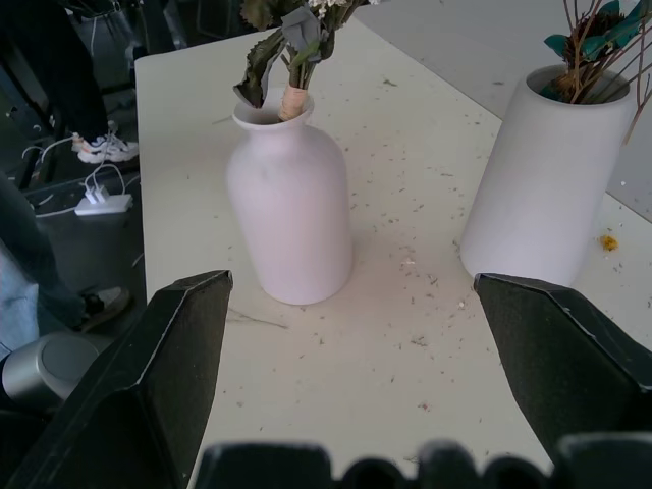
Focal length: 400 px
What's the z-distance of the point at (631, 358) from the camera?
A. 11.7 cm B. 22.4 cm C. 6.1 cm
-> C
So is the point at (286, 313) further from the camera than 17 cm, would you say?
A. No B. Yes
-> B
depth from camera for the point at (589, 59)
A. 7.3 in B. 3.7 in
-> A
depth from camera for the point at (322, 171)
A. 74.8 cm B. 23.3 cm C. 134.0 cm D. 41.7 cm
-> B
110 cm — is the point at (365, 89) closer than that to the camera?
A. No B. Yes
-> B
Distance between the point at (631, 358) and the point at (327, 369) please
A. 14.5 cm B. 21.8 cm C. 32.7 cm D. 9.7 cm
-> B
